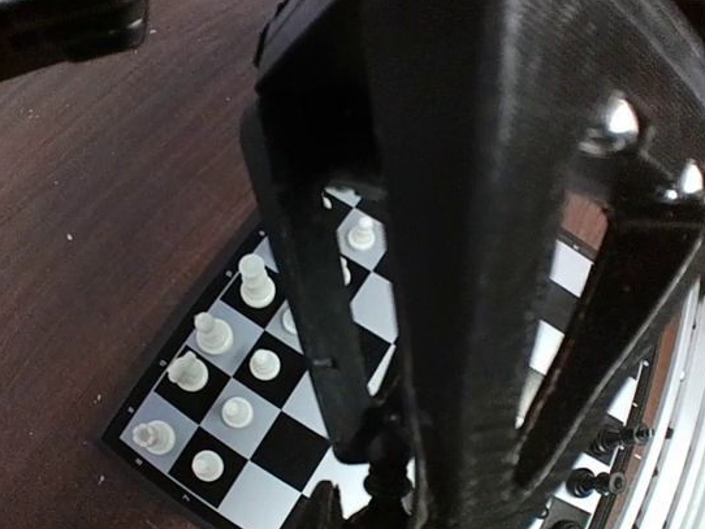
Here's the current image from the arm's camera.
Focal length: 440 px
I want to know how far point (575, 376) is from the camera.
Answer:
5.8 centimetres
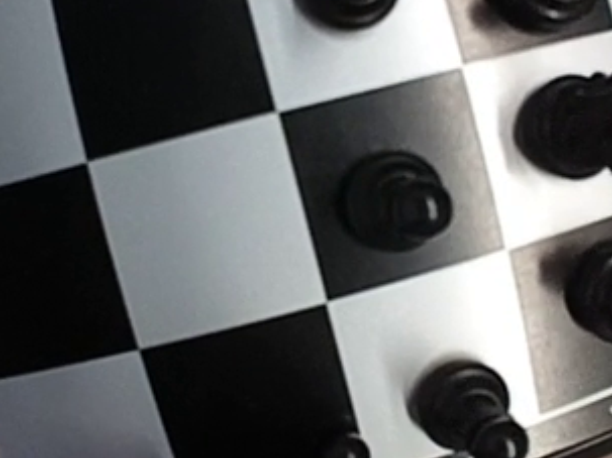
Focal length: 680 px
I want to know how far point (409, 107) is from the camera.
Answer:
10.8 centimetres
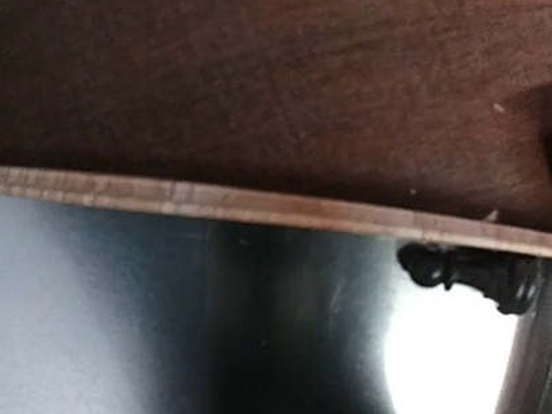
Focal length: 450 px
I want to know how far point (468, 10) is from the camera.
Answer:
8.4 centimetres
